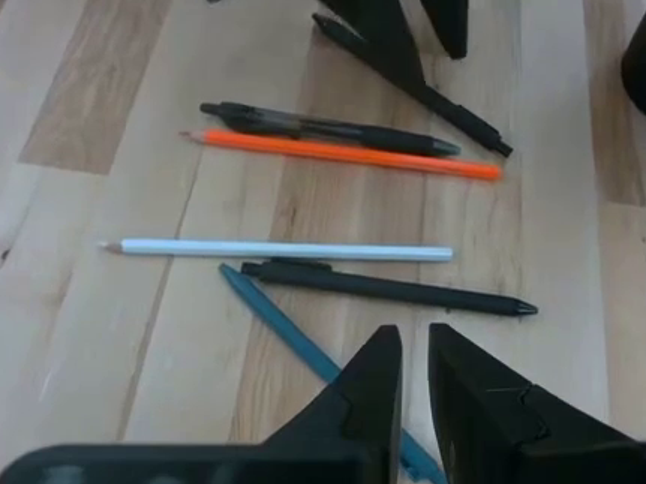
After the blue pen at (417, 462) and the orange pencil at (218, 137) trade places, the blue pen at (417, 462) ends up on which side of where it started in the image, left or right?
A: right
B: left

B: left

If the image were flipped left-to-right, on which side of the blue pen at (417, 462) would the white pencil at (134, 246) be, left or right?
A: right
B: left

A: right

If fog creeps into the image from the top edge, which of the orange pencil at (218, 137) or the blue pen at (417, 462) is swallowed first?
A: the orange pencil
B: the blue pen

A: the orange pencil

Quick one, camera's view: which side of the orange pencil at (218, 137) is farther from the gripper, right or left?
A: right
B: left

B: left

